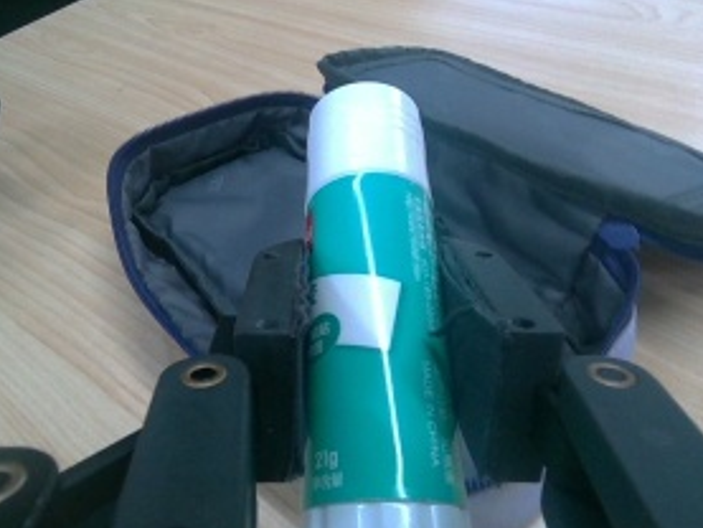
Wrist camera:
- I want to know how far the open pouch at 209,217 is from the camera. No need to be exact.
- 0.26m.
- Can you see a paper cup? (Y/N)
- N.
